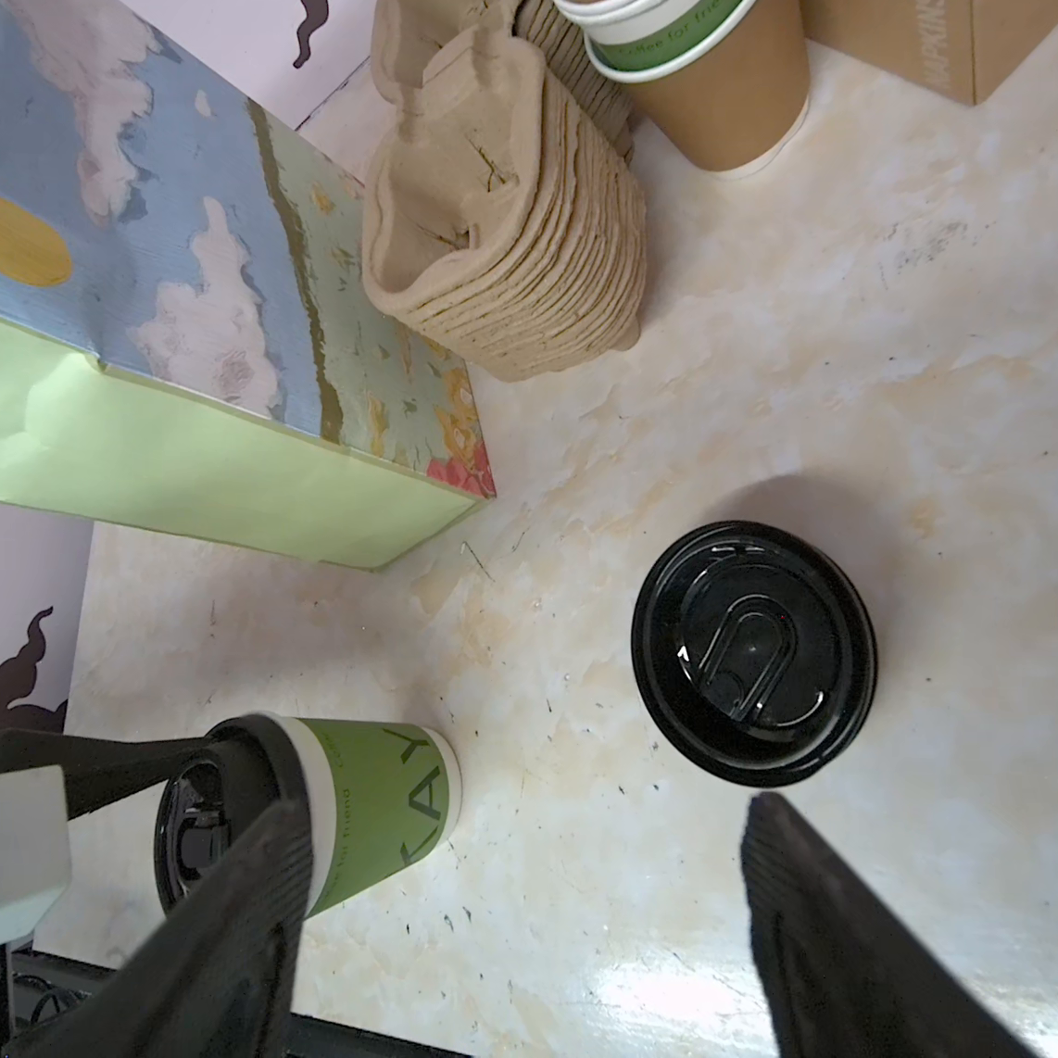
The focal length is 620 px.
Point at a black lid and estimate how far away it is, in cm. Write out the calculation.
Position in the image: (754, 635)
Opposite edges: (658, 724), (847, 578)
Size in the image = √((847 - 658)² + (724 - 578)²) = 239 px
Physical size ≈ 9.0 cm
Depth = focal length · physical size / size in the image = 620 · 9.0 / 239 = 23.3 cm
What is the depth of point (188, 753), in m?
0.257
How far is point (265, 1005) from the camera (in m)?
0.081
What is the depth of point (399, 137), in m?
0.301
